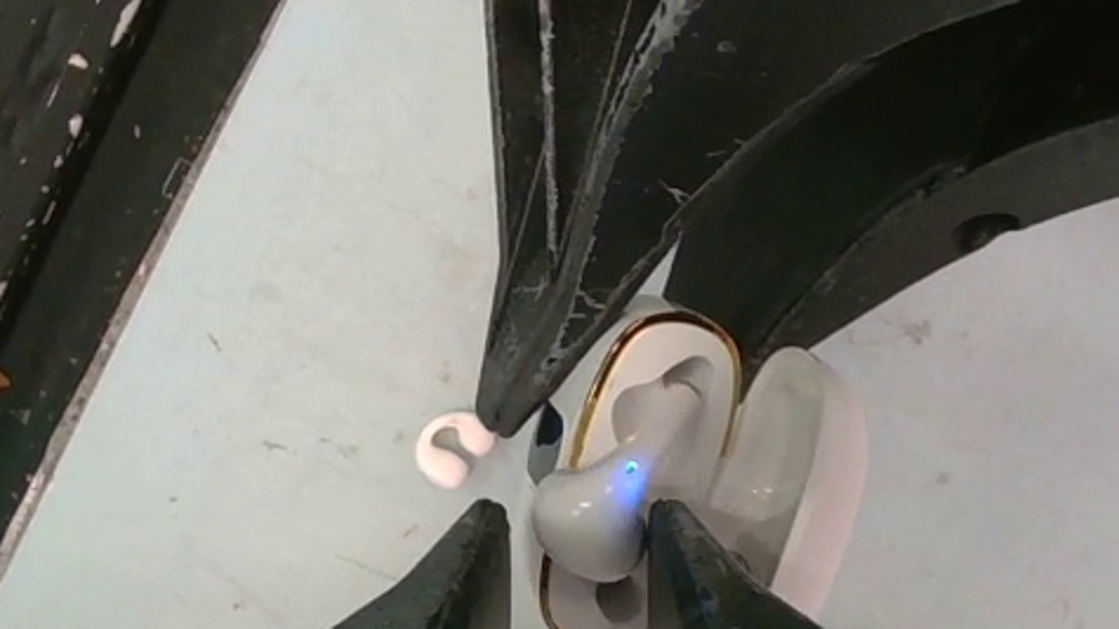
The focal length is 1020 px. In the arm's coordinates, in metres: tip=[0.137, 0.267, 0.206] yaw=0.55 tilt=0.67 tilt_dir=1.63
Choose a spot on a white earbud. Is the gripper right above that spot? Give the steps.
White earbud: at (594, 500)
Going straight down, the gripper lands at: (573, 518)
Error right in the picture ~ -0.001 m
Error up in the picture ~ 0.008 m
Picture right, in the arm's axes = (cos(yaw), sin(yaw)) = (cos(0.55), sin(0.55)) = (0.853, 0.523)
Picture up, in the arm's axes = (-sin(yaw), cos(yaw)) = (-0.523, 0.853)
Move = error right * picture right + error up * picture up = -0.001 * (0.853, 0.523) + 0.008 * (-0.523, 0.853) = (-0.005, 0.006) m
New position = tip + move = (0.137, 0.267) + (-0.005, 0.006) = (0.132, 0.273) m
Distance to move = sqrt((-0.005)**2 + 0.006**2) = 0.008 m
Lined up (within 0.02 m)? 0.008 < 0.02, so yes
